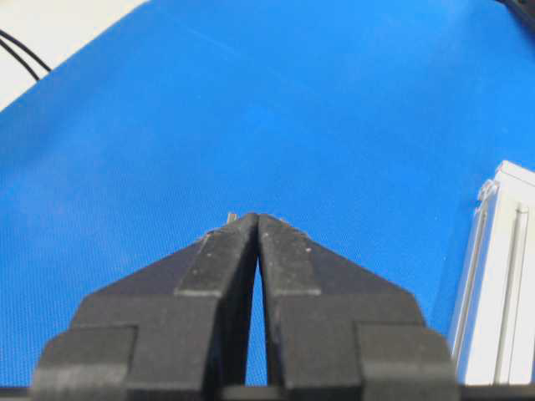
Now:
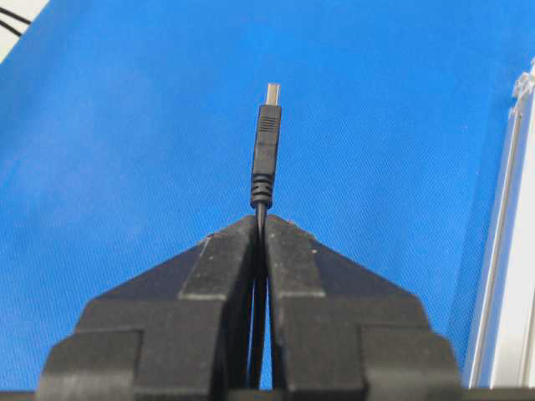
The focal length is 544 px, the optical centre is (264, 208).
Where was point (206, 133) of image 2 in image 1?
[201, 187]
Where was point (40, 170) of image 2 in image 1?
[39, 194]
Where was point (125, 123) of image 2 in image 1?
[127, 167]
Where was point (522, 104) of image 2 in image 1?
[486, 205]
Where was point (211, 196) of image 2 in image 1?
hidden
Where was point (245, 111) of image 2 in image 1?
[239, 174]
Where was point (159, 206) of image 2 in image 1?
[148, 243]
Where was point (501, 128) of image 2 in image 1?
[466, 223]
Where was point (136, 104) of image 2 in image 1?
[139, 153]
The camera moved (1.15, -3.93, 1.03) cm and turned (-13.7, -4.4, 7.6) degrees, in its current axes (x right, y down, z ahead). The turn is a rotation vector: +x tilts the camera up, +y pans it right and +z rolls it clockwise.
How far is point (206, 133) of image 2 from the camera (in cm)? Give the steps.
In image 1: (201, 187)
Lens distortion: small
Without the rotation = (201, 187) rotated by (13.7, 4.4, -7.6) degrees = (230, 60)
Disparity in y = 60 - 133 = -73 px
Pixels from centre = 60 - 208 = -148 px
Depth = (focal length × move down - pixels from centre × move ahead) / disparity = (544 × (-3.93) - (-148) × 1.03) / (-73) = (-2137.92 - (-152.44)) / (-73) = -1985.48 / (-73) = 27.2 cm
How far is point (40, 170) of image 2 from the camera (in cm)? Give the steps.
In image 1: (39, 194)
Lens distortion: small
Without the rotation = (39, 194) rotated by (13.7, 4.4, -7.6) degrees = (72, 91)
Disparity in y = 91 - 170 = -79 px
Pixels from centre = 91 - 208 = -117 px
Depth = (focal length × move down - pixels from centre × move ahead) / disparity = (544 × (-3.93) - (-117) × 1.03) / (-79) = (-2137.92 - (-120.51)) / (-79) = -2017.41 / (-79) = 25.5 cm
